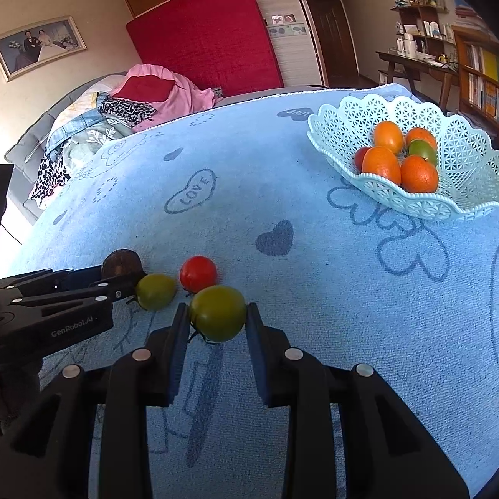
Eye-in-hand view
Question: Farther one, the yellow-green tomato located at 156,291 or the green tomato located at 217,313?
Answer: Of the yellow-green tomato located at 156,291 and the green tomato located at 217,313, the more remote from the camera is the yellow-green tomato.

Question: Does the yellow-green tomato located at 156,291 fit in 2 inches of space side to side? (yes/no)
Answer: yes

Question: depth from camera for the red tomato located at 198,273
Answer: In this image, the depth of the red tomato located at 198,273 is roughly 6.5 inches.

